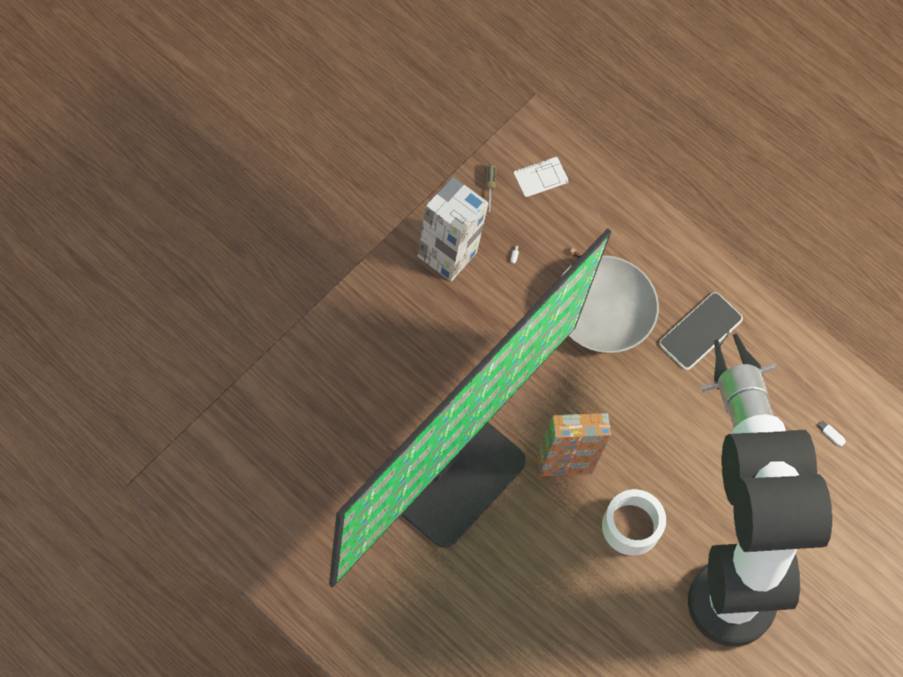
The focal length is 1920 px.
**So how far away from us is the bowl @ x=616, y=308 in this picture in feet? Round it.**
11 feet.

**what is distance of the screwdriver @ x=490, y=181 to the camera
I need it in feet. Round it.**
11 feet.

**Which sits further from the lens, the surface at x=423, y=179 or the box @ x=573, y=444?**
The surface at x=423, y=179.

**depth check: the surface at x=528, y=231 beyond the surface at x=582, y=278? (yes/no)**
Yes.

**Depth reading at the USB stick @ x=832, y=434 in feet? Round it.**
11 feet.

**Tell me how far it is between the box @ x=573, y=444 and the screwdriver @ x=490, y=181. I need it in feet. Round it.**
2 feet.

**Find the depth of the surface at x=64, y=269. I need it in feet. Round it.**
14 feet.

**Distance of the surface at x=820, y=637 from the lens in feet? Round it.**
10 feet.

